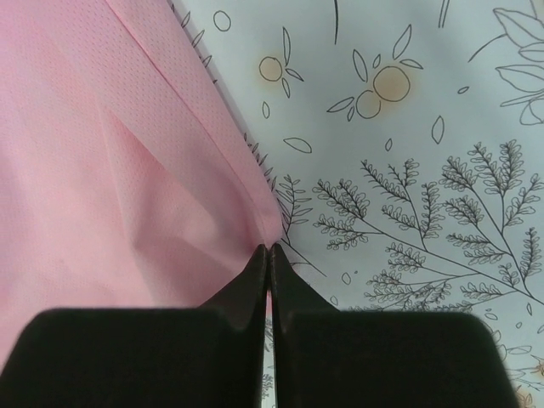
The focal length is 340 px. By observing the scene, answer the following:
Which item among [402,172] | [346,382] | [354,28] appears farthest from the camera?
[402,172]

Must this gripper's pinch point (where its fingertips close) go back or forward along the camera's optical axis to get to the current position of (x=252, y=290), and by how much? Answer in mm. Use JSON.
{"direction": "back", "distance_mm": 57}

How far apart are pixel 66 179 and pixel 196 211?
59mm

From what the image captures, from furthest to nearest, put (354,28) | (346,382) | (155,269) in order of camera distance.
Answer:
(155,269), (354,28), (346,382)

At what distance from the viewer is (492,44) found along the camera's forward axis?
10.5 cm

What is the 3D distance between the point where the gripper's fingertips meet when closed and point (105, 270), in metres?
0.08

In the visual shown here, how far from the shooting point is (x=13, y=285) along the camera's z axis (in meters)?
0.17

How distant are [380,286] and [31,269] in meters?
0.17

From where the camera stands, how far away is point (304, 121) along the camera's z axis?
125 mm

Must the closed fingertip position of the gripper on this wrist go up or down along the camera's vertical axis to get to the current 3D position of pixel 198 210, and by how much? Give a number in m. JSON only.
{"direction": "up", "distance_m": 0.018}

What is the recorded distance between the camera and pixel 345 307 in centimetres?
16.7

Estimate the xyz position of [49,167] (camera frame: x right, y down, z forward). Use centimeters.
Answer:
(-9.5, -1.7, 14.2)

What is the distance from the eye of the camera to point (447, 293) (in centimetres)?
15.5

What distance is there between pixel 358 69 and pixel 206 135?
0.06m

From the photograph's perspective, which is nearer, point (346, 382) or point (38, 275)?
point (346, 382)

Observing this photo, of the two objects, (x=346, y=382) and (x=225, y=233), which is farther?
(x=225, y=233)

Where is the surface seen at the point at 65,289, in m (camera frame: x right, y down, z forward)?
(-0.106, 0.042, 0.170)

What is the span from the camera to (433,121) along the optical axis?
0.12 meters

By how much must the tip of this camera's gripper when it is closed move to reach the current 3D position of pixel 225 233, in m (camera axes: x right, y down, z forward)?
(-0.019, -0.008, -0.004)

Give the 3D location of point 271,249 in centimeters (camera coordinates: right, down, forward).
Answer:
(0.0, 1.7, 13.8)

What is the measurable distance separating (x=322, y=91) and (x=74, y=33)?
88 mm

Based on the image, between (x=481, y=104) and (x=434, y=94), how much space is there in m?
0.02

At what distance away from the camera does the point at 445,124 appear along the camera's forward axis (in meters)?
0.12

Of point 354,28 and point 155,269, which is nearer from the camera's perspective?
point 354,28

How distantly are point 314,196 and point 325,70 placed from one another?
0.05 m

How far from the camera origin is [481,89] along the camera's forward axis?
0.367 feet

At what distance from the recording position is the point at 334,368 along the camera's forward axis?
30mm
